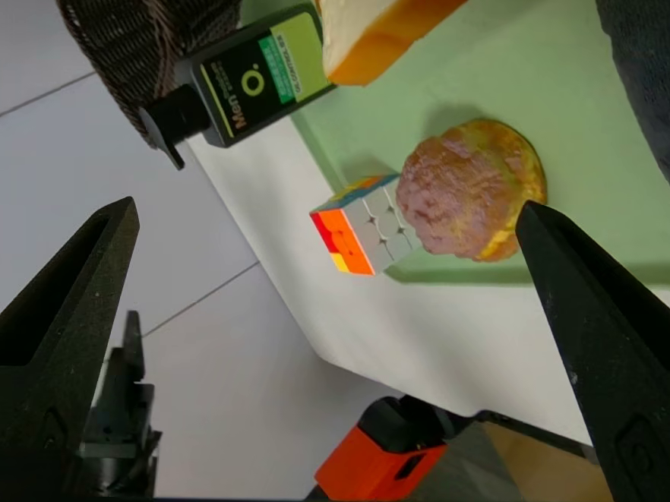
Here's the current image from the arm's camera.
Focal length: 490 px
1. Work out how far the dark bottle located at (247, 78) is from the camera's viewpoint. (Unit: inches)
12.6 inches or so.
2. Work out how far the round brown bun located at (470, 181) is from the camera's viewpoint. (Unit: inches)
9.3 inches or so.
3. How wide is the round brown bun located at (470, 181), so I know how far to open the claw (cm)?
I'd estimate 7.0 centimetres.
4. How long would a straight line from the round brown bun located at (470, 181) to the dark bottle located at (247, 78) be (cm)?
Roughly 15.9 centimetres in a straight line.
